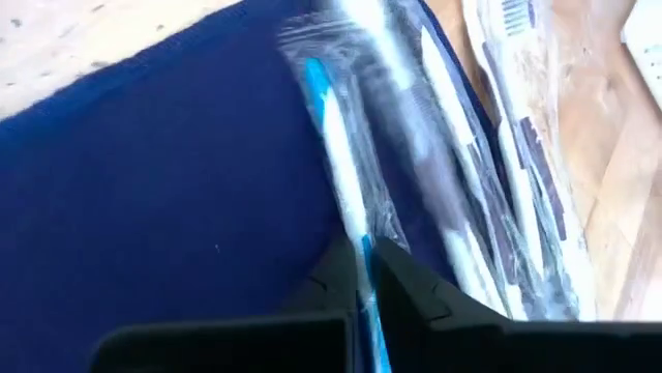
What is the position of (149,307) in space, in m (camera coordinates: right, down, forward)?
(-0.042, 0.027, 0.076)

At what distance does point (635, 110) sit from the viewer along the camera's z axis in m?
0.174

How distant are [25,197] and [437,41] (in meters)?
0.123

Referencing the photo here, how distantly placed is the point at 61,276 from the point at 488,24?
0.510 ft

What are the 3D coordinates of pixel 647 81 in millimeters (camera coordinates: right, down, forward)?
(170, -59, 180)

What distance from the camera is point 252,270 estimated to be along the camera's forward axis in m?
0.087

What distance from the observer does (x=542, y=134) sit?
0.463 ft

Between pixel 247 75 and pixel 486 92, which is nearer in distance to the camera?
pixel 247 75

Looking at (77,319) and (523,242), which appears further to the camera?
(523,242)

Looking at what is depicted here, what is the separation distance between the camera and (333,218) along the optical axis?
98 millimetres

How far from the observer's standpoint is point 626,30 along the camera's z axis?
17.3 cm

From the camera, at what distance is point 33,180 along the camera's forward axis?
6.8cm

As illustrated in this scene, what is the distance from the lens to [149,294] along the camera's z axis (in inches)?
3.00

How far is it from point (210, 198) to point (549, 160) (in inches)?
5.42

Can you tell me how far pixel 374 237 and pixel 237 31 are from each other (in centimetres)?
7.0

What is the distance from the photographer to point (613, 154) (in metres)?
0.163

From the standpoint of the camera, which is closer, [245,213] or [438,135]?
[245,213]

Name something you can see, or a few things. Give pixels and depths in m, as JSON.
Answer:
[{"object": "blue toothbrush", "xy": [330, 123], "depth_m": 0.099}]
